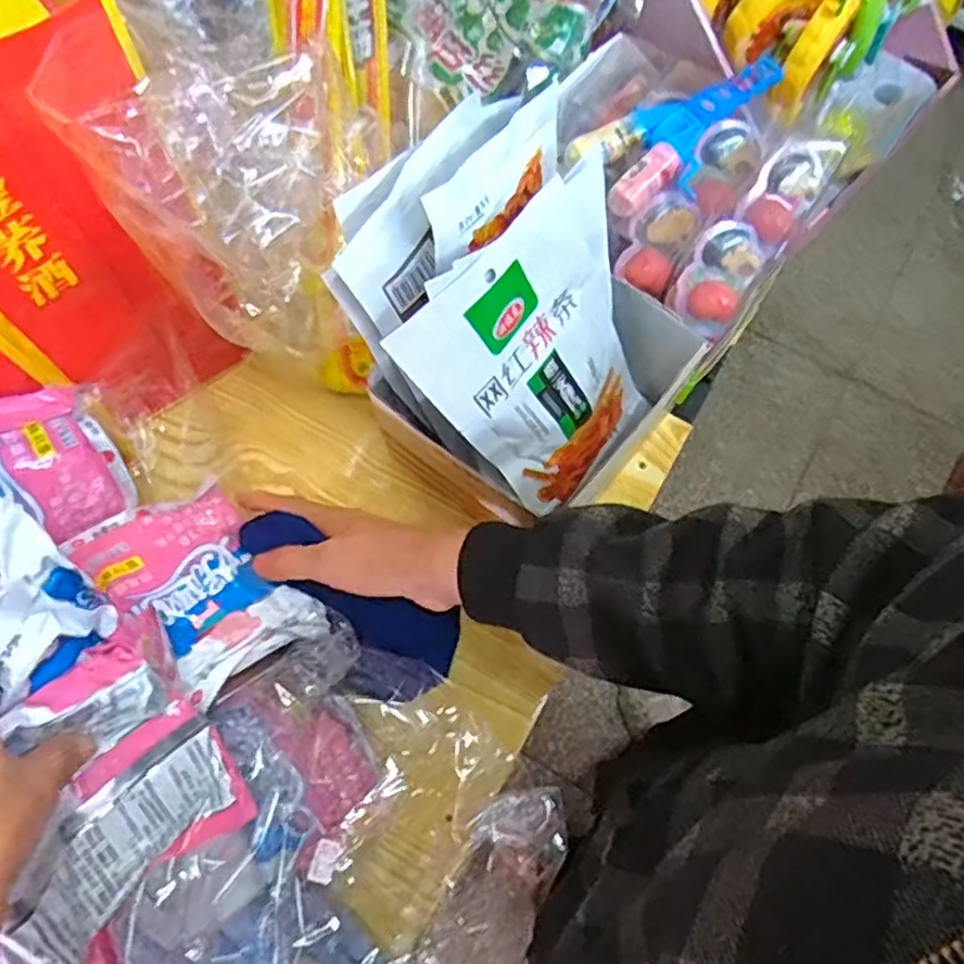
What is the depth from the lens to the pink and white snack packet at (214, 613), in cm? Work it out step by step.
Opposite edges: (67, 547), (329, 628)
True size across the line of sight ≈ 17.4 cm
Size in the image = √((329 - 67)² + (628 - 547)²) = 274 px
Focal length ≈ 750 px
Distance from the camera = focal length · true size / size in the image = 750 · 17.4 / 274 = 47.6 cm
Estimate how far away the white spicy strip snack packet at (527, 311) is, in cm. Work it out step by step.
Opposite edges: (385, 351), (602, 153)
True size across the line of sight ≈ 19.7 cm
Size in the image = √((602 - 385)² + (351 - 153)²) = 294 px
Distance from the camera = focal length · true size / size in the image = 750 · 19.7 / 294 = 50.3 cm
